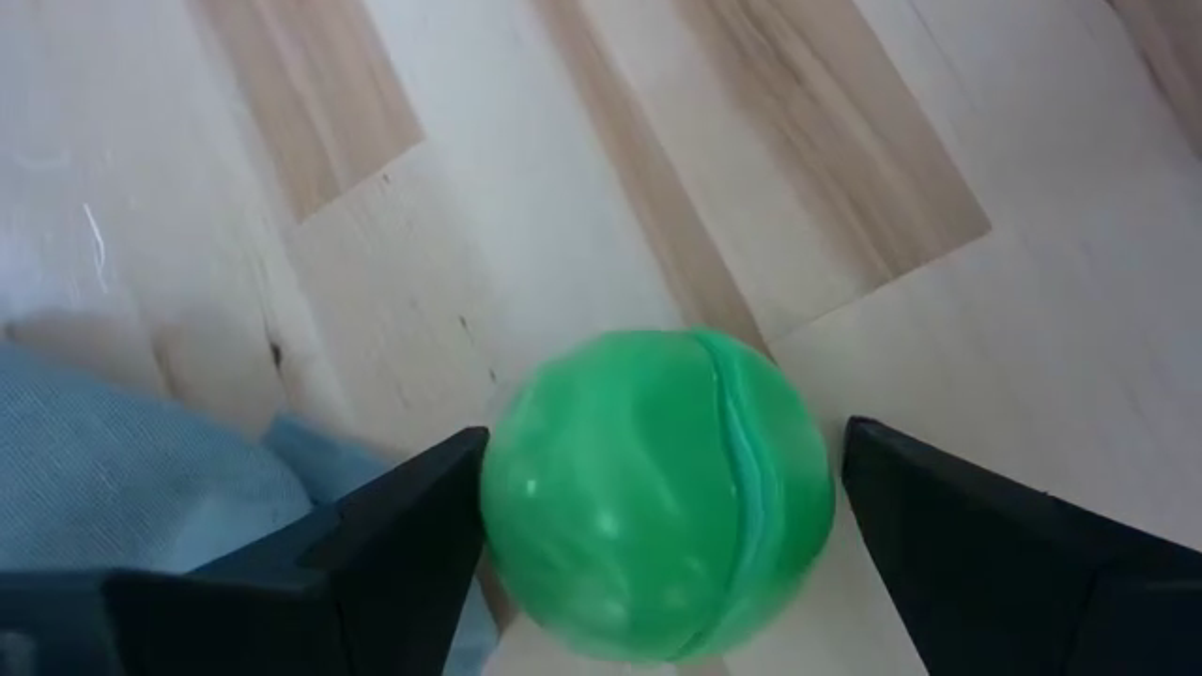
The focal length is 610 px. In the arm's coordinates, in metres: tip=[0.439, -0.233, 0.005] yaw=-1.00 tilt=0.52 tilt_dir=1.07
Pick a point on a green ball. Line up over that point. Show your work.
Green ball: at (658, 489)
Spot straight below the gripper: (663, 450)
Gap right in the image: about 0.004 m
Gap up in the image: about -0.003 m
Image right, in the arm's axes = (cos(yaw), sin(yaw)) = (cos(-1.00), sin(-1.00)) = (0.540, -0.841)
Image up, in the arm's axes = (-sin(yaw), cos(yaw)) = (0.841, 0.540)
Move = gap right * image right + gap up * image up = 0.004 * (0.540, -0.841) + (-0.003) * (0.841, 0.540) = (0.000, -0.005) m
New position = tip + move = (0.439, -0.233) + (0.000, -0.005) = (0.439, -0.238) m
Distance to move = sqrt(0.000^2 + (-0.005)^2) = 0.005 m
Lined up before the move (within 0.02 m)? 0.005 < 0.02, so yes
